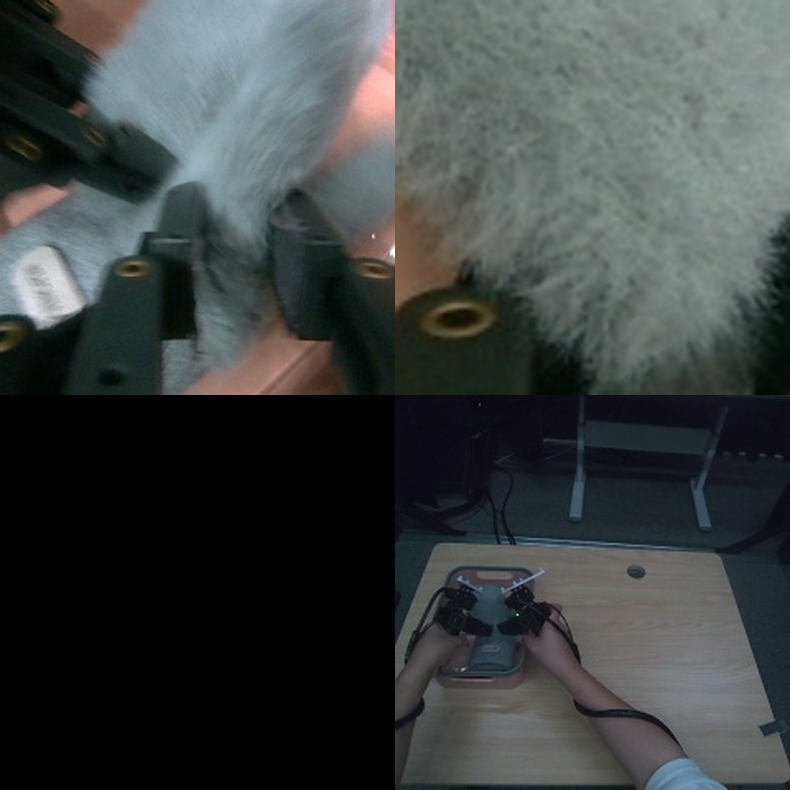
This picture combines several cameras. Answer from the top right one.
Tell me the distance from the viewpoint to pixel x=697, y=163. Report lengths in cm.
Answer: roughly 8.5 cm
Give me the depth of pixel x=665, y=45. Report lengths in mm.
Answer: roughly 84 mm
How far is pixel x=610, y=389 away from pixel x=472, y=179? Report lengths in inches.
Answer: roughly 0.9 in
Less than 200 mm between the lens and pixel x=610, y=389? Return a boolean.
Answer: true
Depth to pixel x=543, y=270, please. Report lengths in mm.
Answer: roughly 81 mm
